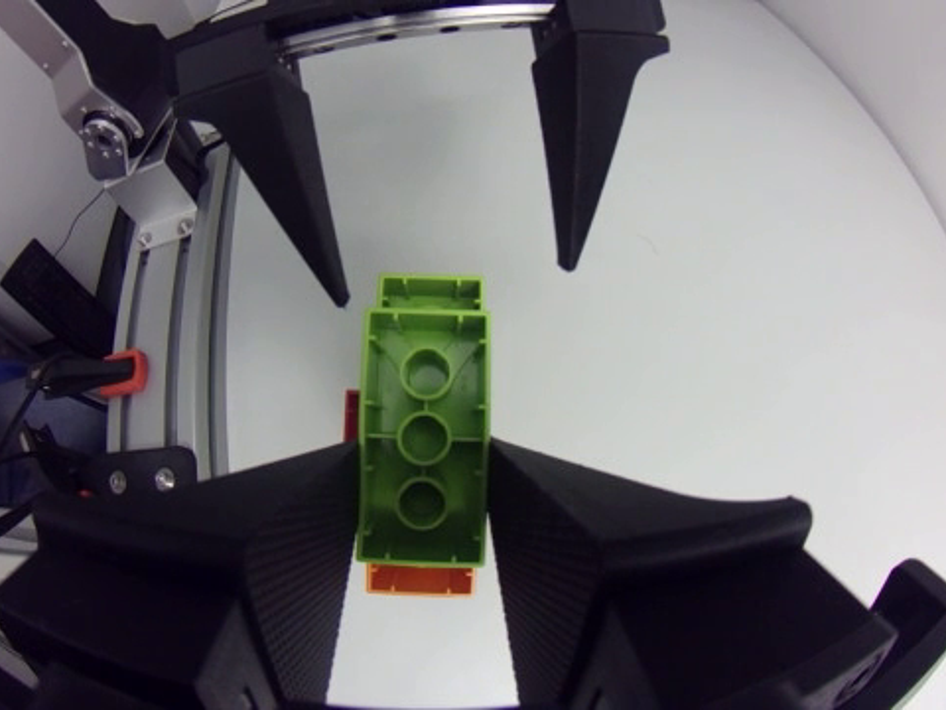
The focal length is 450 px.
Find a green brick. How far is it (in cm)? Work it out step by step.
Position in the image: (422, 377)
Edge pixels: (361, 419), (487, 421)
Size in pixels = sqrt((487 - 361)**2 + (421 - 419)**2) = 126 px
Physical size ~ 3.3 cm
Depth = focal length * physical size / size in pixels = 450 * 3.3 / 126 = 11.8 cm
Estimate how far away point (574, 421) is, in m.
0.255
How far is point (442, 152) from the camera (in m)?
0.347
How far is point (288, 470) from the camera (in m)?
0.073
